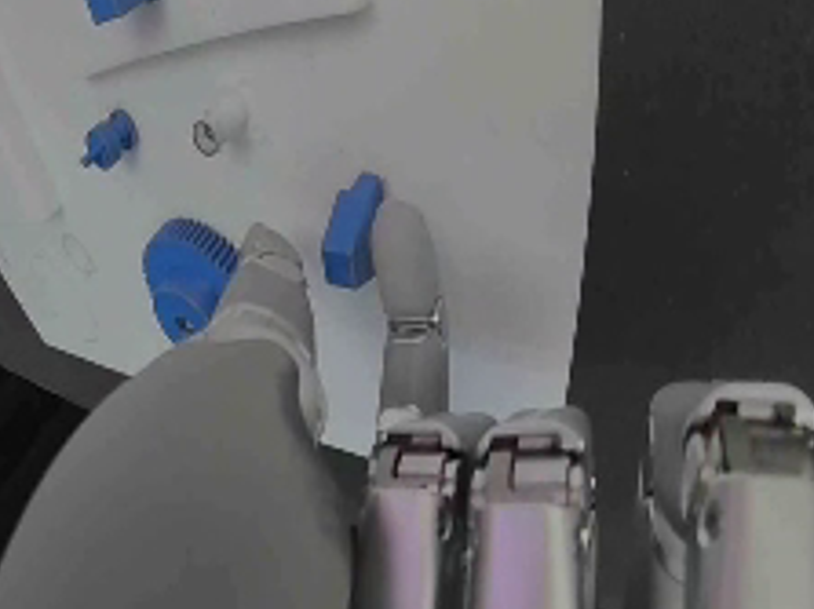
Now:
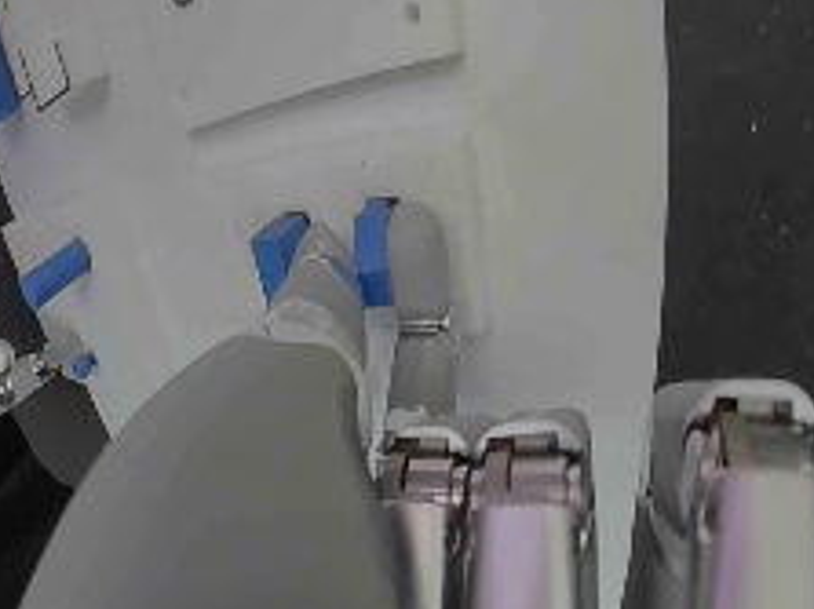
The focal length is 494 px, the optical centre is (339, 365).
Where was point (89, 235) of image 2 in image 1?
out of view
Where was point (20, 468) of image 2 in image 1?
out of view
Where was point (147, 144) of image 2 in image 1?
out of view
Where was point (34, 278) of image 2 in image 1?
out of view
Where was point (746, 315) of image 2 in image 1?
out of view
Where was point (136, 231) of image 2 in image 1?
out of view
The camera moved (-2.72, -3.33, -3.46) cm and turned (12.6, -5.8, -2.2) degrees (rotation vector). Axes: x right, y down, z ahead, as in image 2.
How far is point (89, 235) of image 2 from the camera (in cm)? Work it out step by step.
In image 1: out of view, so can't triangulate
Estimated depth ≈ 23.0 cm
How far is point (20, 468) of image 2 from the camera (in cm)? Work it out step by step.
In image 1: out of view, so can't triangulate
Estimated depth ≈ 109.4 cm
